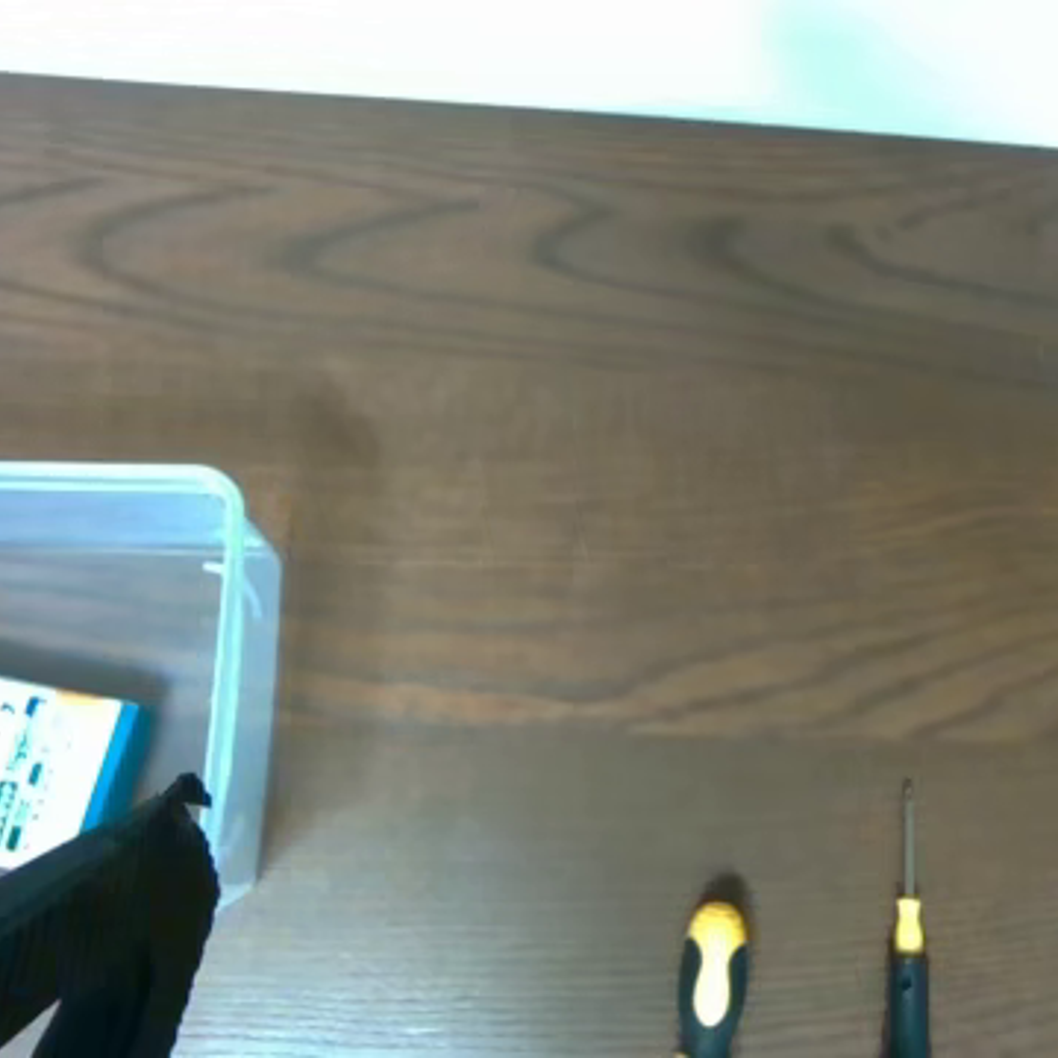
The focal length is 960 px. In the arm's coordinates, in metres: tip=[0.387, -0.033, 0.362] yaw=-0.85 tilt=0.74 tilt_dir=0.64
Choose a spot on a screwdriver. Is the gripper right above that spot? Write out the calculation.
Screwdriver: at (912, 950)
Going straight down, the gripper lands at: (598, 835)
Offset right in the picture ≈ 0.145 m
Offset up in the picture ≈ -0.049 m
Picture right, in the arm's axes = (cos(yaw), sin(yaw)) = (cos(-0.85), sin(-0.85)) = (0.660, -0.751)
Picture up, in the arm's axes = (-sin(yaw), cos(yaw)) = (0.751, 0.660)
Move = offset right · picture right + offset up · picture up = 0.145 · (0.660, -0.751) + (-0.049) · (0.751, 0.660) = (0.059, -0.141) m
New position = tip + move = (0.387, -0.033) + (0.059, -0.141) = (0.446, -0.174) m
Length of the move = √(0.059² + (-0.141)²) = 0.153 m
Lined up (within 0.02 m)? 0.153 ≥ 0.02, so no
